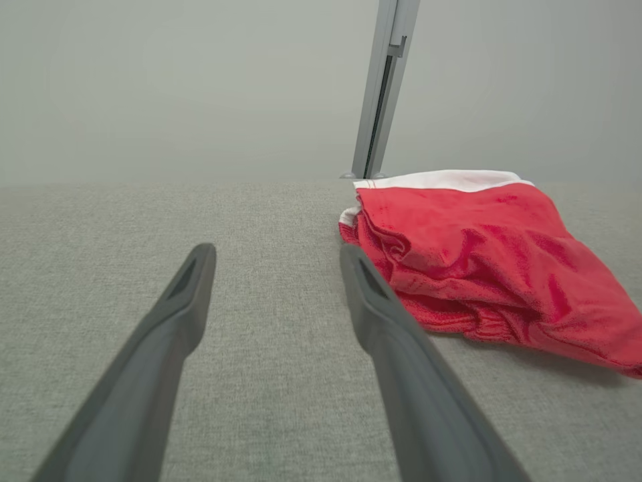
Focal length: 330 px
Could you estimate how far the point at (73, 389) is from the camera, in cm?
15.4 cm

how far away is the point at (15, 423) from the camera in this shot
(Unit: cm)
13.8 cm

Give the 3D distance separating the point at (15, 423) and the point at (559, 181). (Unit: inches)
38.5 in

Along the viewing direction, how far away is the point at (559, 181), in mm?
791 mm

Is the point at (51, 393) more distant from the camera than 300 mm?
no

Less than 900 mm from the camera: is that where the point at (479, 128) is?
yes

